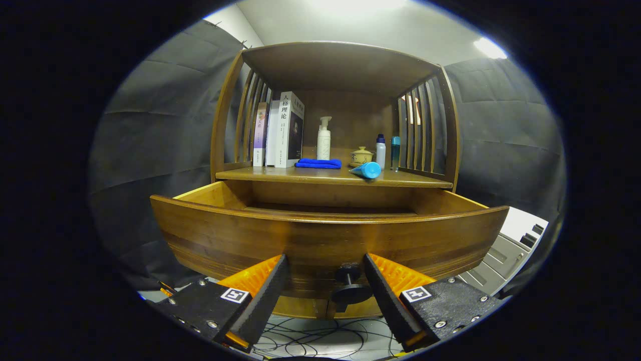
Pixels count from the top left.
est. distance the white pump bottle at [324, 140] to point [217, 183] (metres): 0.381
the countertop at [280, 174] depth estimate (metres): 0.311
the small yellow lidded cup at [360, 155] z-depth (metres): 0.517
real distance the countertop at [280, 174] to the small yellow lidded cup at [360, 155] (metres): 0.305
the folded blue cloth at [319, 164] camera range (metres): 0.486
